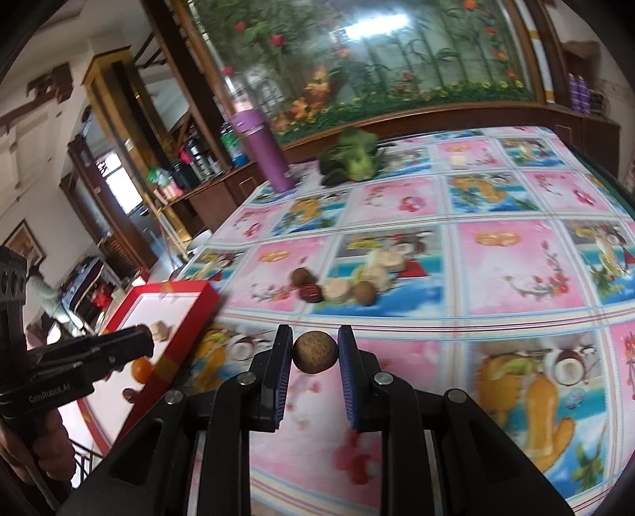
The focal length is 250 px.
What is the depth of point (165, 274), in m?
2.58
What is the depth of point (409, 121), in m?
0.98
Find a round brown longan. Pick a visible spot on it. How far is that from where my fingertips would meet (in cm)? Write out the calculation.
Where the fingertips would meet: pixel (316, 335), depth ≈ 12.9 cm
Round brown longan: pixel (316, 352), depth ≈ 10.9 cm
Ahead = object depth − fingertip depth = 10.9 − 12.9 = -2.0 cm
Right of the fingertips ≈ -0.1 cm
Down from the fingertips ≈ 0.3 cm
Straight-line distance = √(ahead² + right² + down²) = √((-2.0)² + (-0.1)² + 0.3²) = 2.0 cm
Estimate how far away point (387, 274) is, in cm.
21.3
